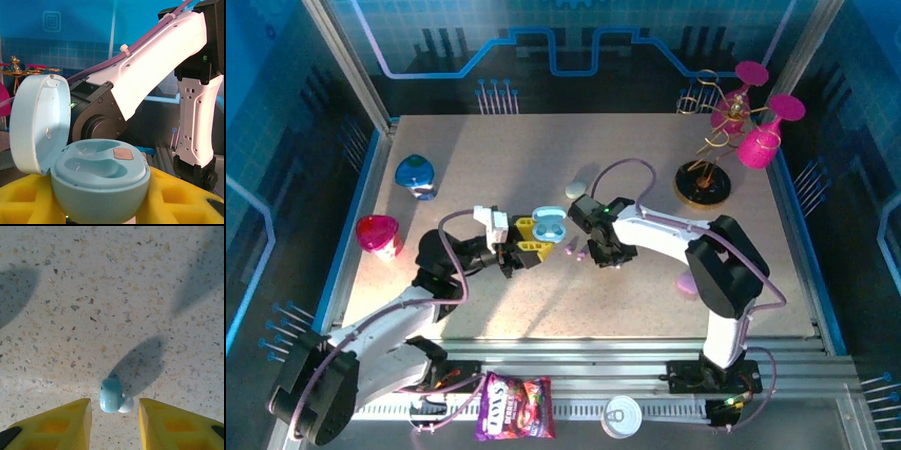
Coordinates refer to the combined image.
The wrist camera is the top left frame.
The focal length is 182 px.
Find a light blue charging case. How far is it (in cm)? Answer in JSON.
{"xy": [100, 180], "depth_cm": 6.2}
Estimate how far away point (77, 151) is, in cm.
8.4
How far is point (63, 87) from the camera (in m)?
0.10
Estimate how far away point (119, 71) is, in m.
0.21
